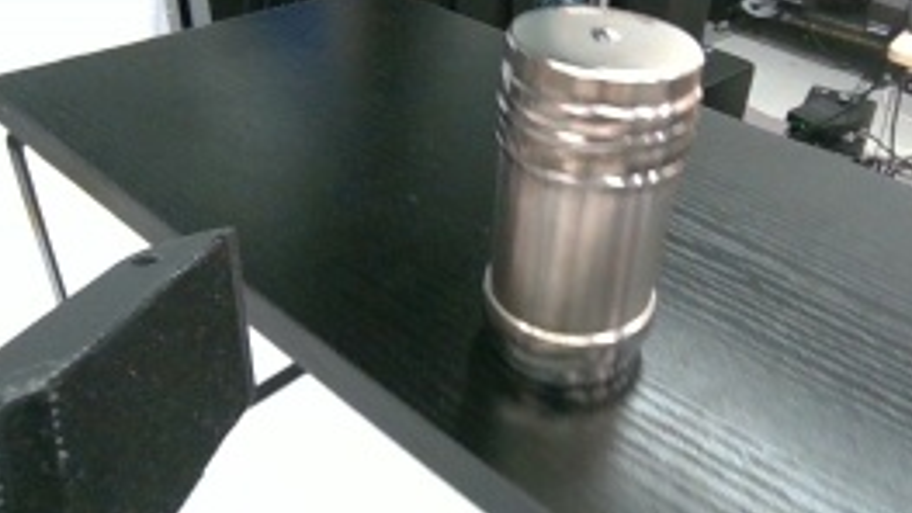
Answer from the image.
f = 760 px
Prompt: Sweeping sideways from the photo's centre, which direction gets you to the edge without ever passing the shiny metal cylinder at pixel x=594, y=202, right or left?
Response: left

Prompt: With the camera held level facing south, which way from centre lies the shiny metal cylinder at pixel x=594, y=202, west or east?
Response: west

